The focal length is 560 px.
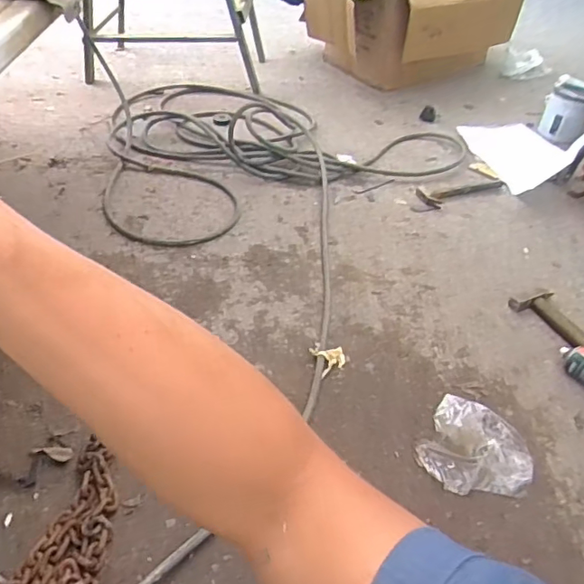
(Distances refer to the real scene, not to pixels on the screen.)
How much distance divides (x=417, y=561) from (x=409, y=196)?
60.87 inches

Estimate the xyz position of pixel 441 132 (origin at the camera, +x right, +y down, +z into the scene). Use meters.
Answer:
(0.530, -0.565, 1.979)

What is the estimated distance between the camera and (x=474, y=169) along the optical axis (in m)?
1.823

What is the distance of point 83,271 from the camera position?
0.239 meters

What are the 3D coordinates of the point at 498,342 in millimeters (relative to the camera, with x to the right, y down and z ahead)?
(484, 117, 1308)

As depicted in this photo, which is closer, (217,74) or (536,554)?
(536,554)

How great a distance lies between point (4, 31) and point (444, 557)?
642 millimetres

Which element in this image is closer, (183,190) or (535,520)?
(535,520)

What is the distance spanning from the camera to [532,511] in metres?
1.051

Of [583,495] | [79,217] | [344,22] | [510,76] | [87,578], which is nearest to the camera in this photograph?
[87,578]

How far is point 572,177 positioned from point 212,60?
1534 mm

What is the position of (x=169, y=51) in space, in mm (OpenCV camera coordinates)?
(-539, -1059, 2457)

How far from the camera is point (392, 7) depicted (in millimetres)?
2002

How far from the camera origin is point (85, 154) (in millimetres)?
1874

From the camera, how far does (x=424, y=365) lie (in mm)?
1284

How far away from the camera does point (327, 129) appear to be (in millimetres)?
2038

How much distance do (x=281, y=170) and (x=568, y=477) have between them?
118.5 centimetres

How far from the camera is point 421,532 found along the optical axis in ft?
0.834

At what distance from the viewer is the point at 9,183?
1.730 meters

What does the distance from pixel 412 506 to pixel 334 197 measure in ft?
3.159

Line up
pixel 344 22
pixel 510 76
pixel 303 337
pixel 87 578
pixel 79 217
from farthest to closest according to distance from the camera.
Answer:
pixel 510 76
pixel 344 22
pixel 79 217
pixel 303 337
pixel 87 578

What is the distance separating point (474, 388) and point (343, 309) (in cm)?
35.5

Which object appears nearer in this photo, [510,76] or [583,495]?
[583,495]
